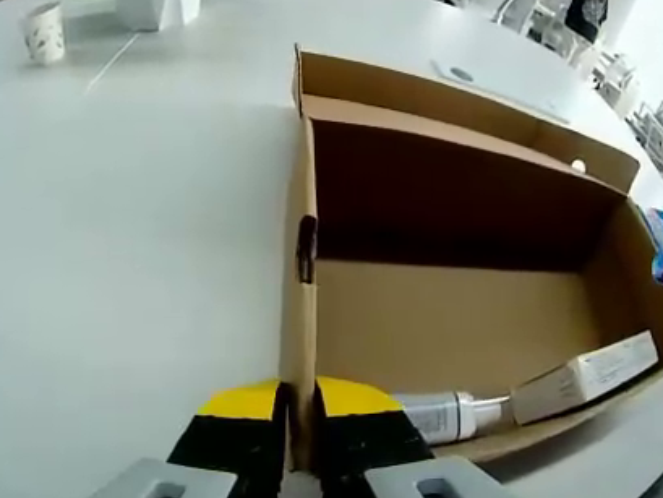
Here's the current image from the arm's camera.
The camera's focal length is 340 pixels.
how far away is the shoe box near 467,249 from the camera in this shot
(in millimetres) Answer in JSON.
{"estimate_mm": 253}

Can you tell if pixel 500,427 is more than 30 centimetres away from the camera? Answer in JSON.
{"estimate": false}

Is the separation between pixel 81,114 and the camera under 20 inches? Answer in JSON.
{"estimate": true}

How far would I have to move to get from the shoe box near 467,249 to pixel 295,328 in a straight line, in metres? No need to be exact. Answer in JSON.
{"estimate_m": 0.19}

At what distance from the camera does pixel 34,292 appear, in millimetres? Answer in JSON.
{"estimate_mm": 164}

